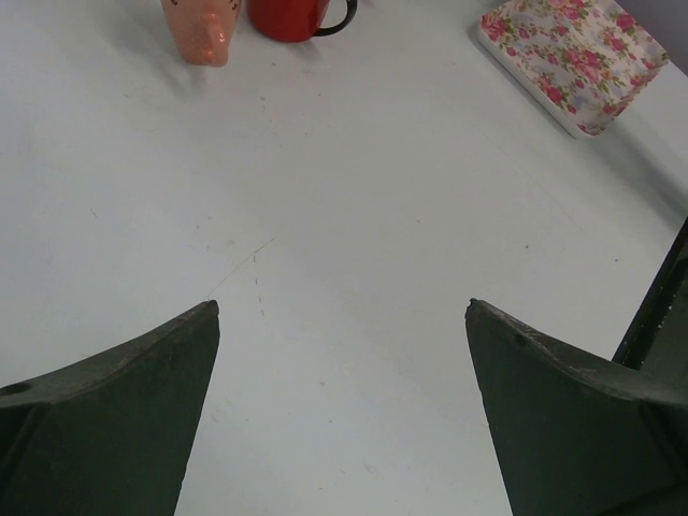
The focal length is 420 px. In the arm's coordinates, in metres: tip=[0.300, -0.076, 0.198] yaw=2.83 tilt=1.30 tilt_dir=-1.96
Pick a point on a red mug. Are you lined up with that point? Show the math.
Red mug: at (285, 20)
Spot straight below the gripper: (278, 381)
Offset right in the picture: about -0.019 m
Offset up in the picture: about 0.345 m
Picture right, in the arm's axes = (cos(yaw), sin(yaw)) = (cos(2.83), sin(2.83)) = (-0.952, 0.307)
Picture up, in the arm's axes = (-sin(yaw), cos(yaw)) = (-0.307, -0.952)
Move = offset right * picture right + offset up * picture up = -0.019 * (-0.952, 0.307) + 0.345 * (-0.307, -0.952) = (-0.088, -0.334) m
Target = tip + move = (0.300, -0.076) + (-0.088, -0.334) = (0.212, -0.410) m
Distance to move = sqrt((-0.088)^2 + (-0.334)^2) = 0.345 m
Lined up (within 0.02 m)? 0.345 >= 0.02, so no
